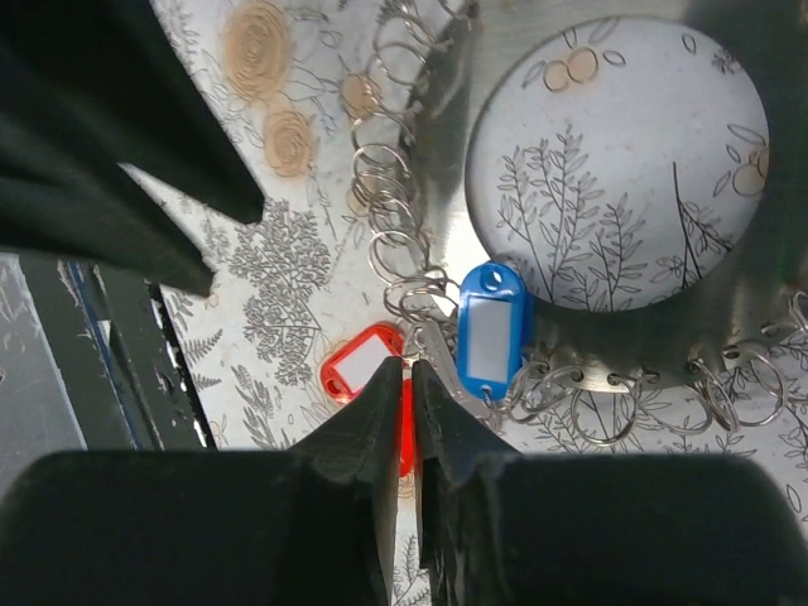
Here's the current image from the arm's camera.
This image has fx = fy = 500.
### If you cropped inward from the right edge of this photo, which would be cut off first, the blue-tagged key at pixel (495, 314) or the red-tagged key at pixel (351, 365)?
The blue-tagged key

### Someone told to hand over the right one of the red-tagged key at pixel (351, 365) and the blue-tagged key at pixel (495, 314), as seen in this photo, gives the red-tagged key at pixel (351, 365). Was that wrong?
Yes

